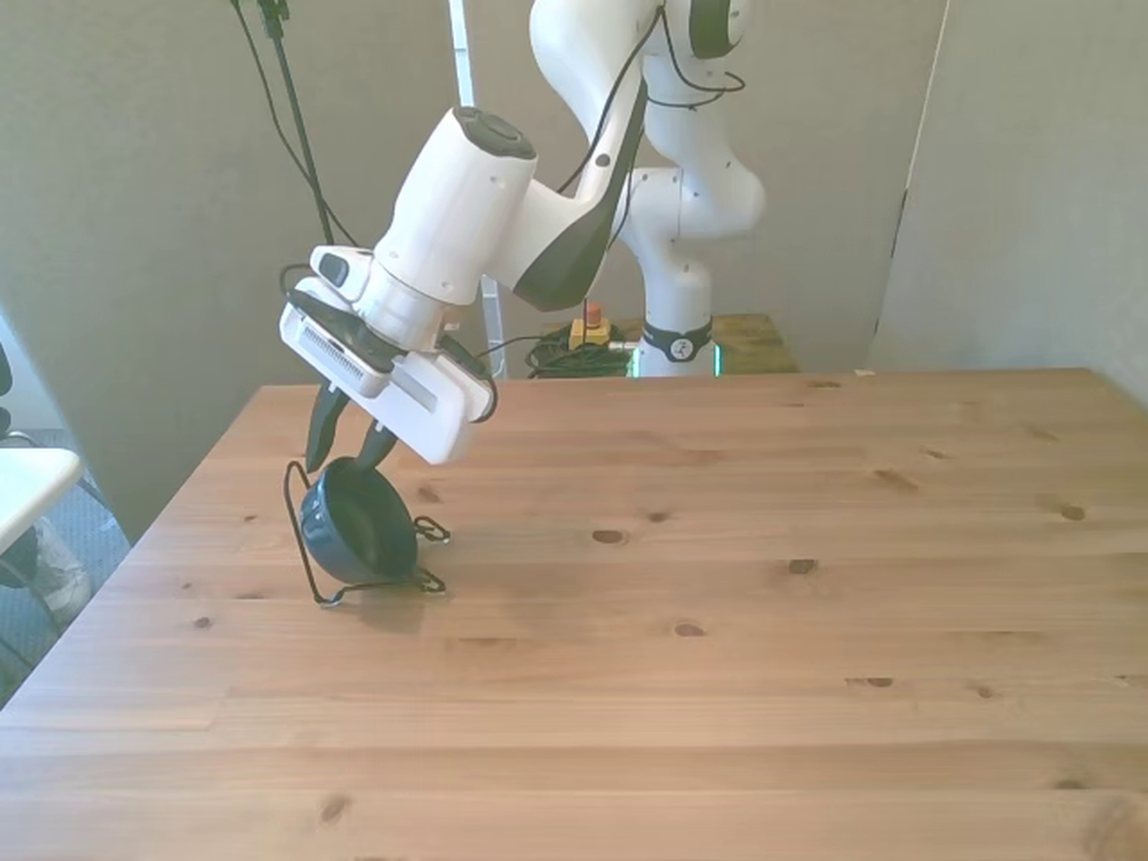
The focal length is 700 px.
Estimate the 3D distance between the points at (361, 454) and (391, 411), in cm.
6.0
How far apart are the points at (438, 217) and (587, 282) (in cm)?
15.6
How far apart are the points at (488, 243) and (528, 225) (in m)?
0.073
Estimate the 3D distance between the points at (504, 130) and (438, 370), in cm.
18.8
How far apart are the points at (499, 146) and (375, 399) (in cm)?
22.8
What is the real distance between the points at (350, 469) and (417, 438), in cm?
8.7
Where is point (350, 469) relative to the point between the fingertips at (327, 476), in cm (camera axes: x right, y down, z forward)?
3.0, -0.8, -2.8
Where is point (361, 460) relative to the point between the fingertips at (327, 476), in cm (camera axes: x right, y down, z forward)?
4.2, -1.6, -3.4
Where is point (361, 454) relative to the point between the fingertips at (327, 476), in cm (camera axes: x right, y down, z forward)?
4.2, -2.1, -3.6
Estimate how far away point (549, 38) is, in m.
0.656
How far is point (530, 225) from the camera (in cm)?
59.0
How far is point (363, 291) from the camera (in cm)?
54.6
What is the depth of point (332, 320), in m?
0.596
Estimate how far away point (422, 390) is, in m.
0.572
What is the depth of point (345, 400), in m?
0.631
